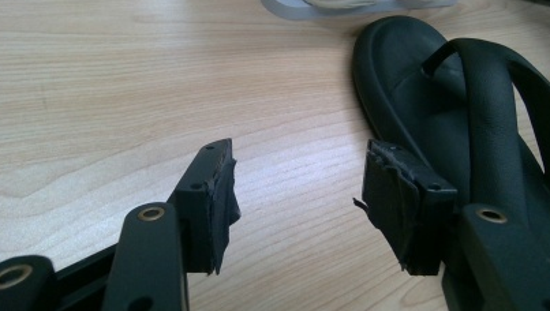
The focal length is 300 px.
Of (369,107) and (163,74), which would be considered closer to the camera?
(163,74)

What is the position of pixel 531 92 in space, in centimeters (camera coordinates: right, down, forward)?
(17.6, -4.4, 20.5)

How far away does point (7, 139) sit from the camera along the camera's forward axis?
142 mm

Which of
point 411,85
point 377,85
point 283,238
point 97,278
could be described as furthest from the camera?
point 411,85

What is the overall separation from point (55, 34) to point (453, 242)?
223 mm

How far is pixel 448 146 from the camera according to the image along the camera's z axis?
0.212 metres

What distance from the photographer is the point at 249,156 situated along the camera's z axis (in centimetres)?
17.8

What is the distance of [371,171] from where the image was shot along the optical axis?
3.99 inches

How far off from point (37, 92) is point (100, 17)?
0.065m

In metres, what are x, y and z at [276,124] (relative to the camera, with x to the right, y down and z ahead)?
(0.001, -0.020, 0.193)

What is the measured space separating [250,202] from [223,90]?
0.249 feet

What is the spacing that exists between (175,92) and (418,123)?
0.549 ft

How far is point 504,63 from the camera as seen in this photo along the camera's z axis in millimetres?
191

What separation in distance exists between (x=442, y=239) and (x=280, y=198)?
0.104m

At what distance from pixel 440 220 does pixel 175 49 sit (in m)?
0.182

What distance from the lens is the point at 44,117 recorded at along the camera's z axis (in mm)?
152

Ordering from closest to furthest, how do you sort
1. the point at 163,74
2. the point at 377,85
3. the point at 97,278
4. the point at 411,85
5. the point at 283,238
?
the point at 97,278 → the point at 283,238 → the point at 163,74 → the point at 377,85 → the point at 411,85

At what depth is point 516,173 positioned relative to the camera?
16.3 cm

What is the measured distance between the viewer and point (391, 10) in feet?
0.933

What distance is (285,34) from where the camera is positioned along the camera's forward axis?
0.757 feet

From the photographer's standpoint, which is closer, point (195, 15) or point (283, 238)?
point (283, 238)

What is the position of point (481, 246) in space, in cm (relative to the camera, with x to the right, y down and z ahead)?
(4.2, 1.8, 6.0)

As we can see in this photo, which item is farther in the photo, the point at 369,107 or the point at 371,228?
the point at 369,107
